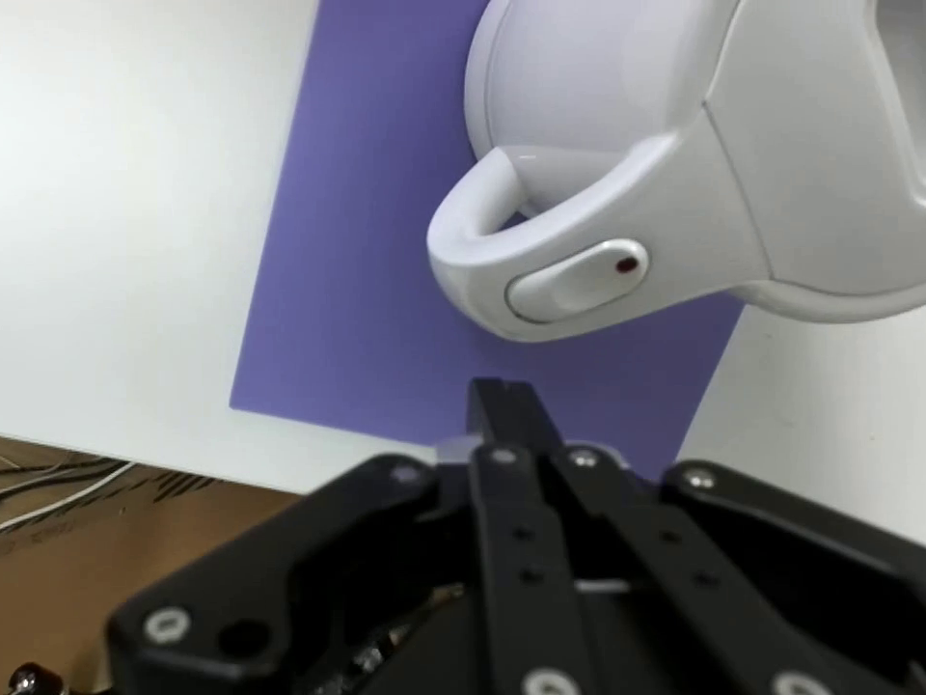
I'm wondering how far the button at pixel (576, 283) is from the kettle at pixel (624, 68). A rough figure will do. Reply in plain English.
distance from the kettle at pixel (624, 68) to the button at pixel (576, 283) is roughly 6 centimeters

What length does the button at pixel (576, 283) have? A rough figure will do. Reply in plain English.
In the real world, the longest dimension of the button at pixel (576, 283) is about 4 centimeters.

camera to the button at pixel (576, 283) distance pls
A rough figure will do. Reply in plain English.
From where the picture was taken, the button at pixel (576, 283) is about 19 centimeters away.

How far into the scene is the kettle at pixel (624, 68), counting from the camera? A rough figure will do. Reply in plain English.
Measured from the camera, the kettle at pixel (624, 68) is 19 centimeters away.

